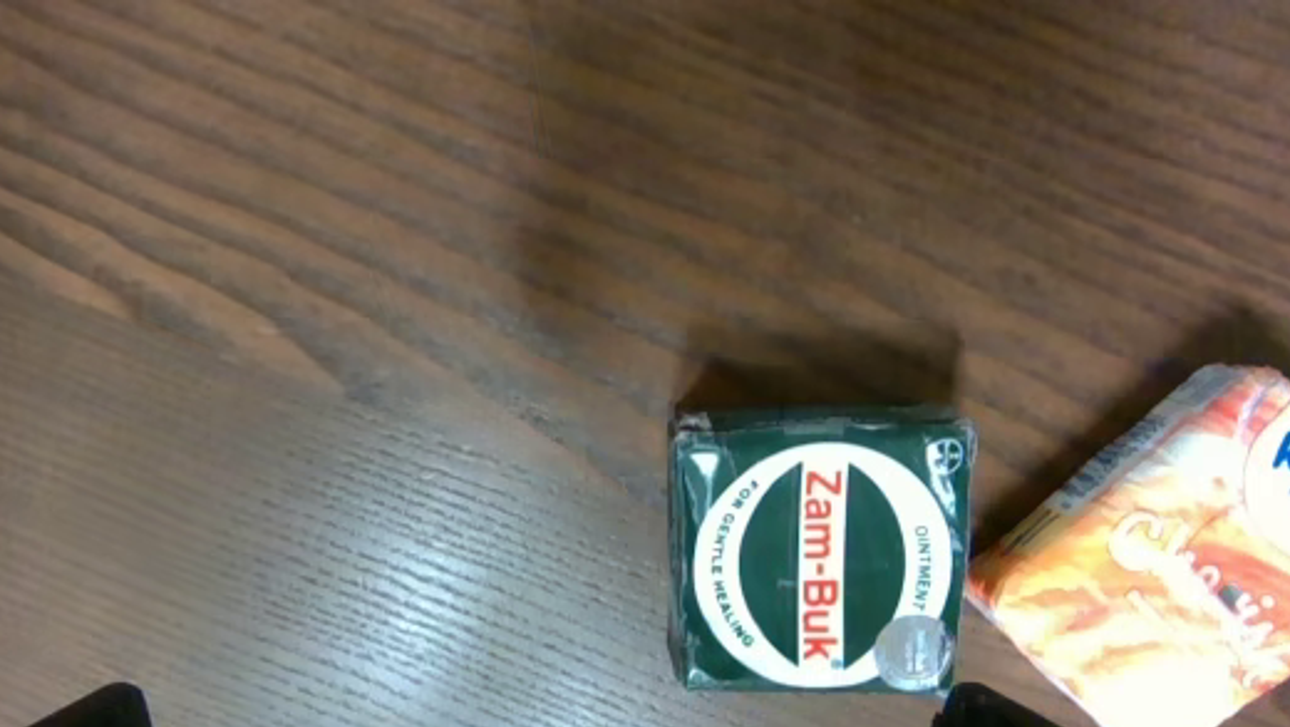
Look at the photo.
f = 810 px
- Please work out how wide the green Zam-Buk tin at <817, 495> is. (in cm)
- 6.2 centimeters.
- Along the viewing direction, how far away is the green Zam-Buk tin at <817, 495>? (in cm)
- 17.2 centimeters.
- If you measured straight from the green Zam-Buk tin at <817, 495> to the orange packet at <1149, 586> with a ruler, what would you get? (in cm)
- 7.1 centimeters.
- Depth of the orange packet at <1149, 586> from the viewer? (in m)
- 0.166 meters.
